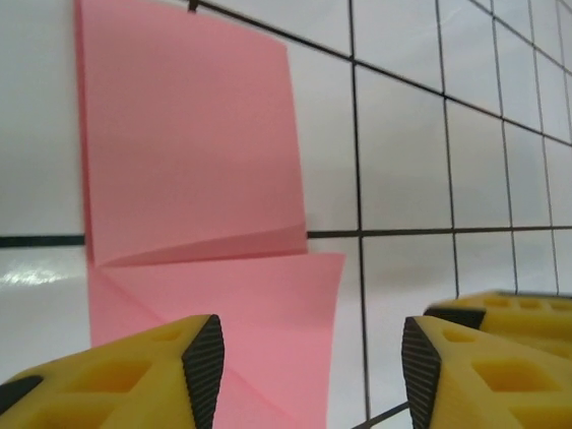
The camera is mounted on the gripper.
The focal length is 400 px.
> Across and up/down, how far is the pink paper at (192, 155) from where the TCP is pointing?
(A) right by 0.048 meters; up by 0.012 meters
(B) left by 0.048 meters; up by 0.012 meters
B
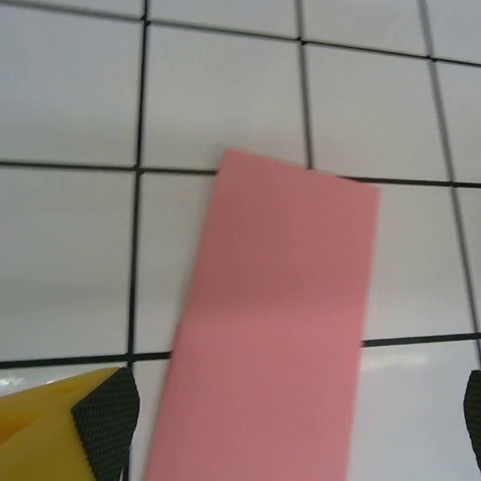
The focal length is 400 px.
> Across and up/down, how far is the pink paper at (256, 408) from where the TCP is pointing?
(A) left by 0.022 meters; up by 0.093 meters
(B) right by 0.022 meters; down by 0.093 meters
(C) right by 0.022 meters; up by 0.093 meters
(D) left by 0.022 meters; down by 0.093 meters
D
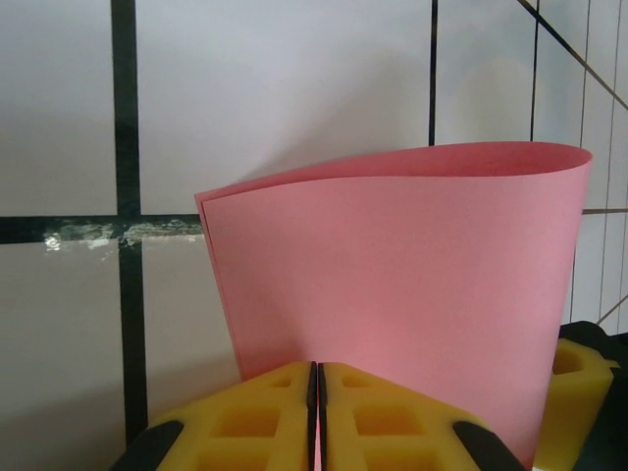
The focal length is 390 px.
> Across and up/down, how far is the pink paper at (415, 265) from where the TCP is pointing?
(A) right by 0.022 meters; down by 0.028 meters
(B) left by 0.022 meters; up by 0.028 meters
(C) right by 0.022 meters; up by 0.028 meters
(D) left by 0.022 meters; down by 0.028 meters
C
